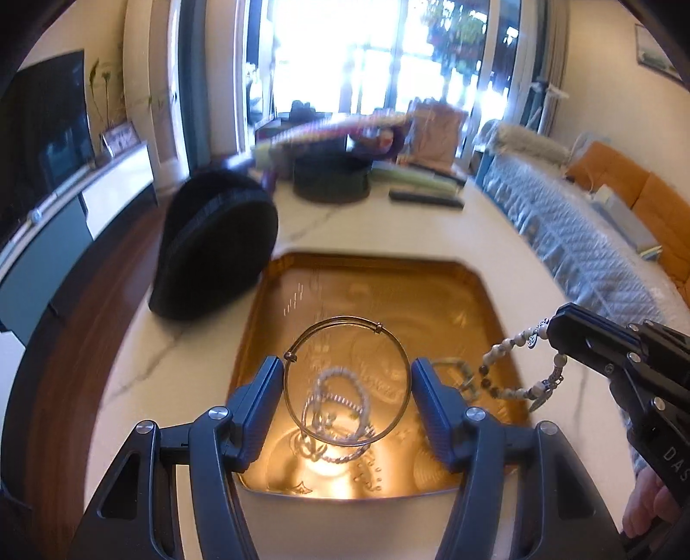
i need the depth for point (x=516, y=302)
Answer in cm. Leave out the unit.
30.0
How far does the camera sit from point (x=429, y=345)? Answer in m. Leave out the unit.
0.245
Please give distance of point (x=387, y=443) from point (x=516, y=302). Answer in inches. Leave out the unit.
9.9
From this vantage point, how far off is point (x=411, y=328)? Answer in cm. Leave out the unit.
25.8
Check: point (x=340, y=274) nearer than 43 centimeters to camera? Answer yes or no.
Yes
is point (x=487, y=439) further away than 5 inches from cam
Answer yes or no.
No
